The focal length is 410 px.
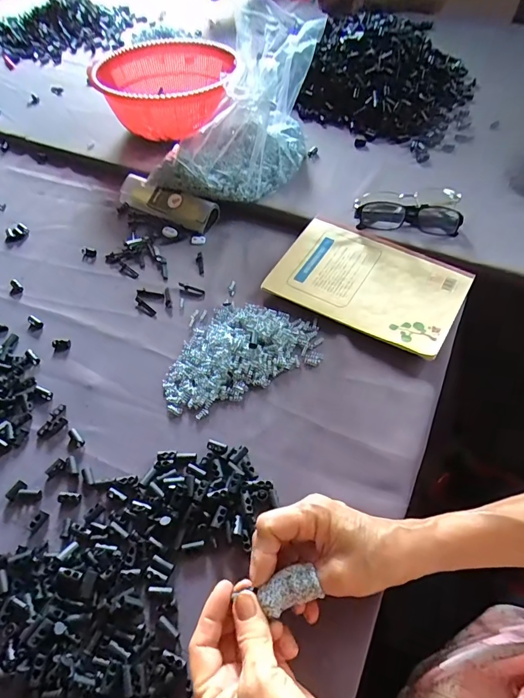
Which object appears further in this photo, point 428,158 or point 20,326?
point 428,158

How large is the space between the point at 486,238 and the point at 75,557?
0.59 m

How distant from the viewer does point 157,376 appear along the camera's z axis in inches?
16.97

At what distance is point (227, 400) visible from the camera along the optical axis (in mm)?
410

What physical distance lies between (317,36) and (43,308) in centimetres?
49.4

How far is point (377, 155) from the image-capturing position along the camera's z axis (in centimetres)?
66.9

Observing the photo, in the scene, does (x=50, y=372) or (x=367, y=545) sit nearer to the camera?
(x=367, y=545)

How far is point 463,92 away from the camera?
2.634ft

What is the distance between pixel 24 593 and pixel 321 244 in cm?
47.2

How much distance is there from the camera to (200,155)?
612 mm

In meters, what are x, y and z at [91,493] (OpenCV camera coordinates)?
(-0.150, 0.127, 0.351)

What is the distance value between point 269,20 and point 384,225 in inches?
11.44

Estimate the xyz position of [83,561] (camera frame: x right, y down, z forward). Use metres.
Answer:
(-0.142, 0.169, 0.313)

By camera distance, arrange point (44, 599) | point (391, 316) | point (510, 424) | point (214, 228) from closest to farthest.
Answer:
point (44, 599) < point (391, 316) < point (214, 228) < point (510, 424)

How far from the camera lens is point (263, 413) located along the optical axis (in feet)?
1.31

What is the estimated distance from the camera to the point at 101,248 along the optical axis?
56.6 centimetres

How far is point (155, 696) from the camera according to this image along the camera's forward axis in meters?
0.26

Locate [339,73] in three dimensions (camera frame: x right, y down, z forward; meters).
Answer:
(0.136, -0.484, 0.758)

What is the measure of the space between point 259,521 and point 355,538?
6.5 cm

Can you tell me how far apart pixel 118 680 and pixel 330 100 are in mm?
846

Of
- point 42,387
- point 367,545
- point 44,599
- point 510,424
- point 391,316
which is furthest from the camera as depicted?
point 510,424

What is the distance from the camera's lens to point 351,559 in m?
0.26

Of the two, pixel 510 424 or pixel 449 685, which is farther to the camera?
pixel 510 424
